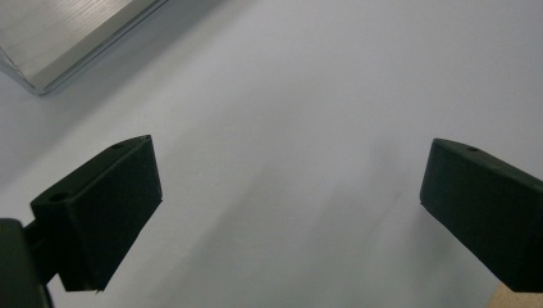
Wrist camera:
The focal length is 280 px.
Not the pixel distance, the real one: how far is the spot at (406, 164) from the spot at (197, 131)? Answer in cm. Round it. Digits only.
11

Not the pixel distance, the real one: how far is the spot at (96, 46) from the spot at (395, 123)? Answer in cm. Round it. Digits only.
19

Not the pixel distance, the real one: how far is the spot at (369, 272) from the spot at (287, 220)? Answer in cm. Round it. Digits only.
4

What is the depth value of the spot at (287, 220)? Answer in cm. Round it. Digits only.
12

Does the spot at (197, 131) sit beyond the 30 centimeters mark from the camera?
nope

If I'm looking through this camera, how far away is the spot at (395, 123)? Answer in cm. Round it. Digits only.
14

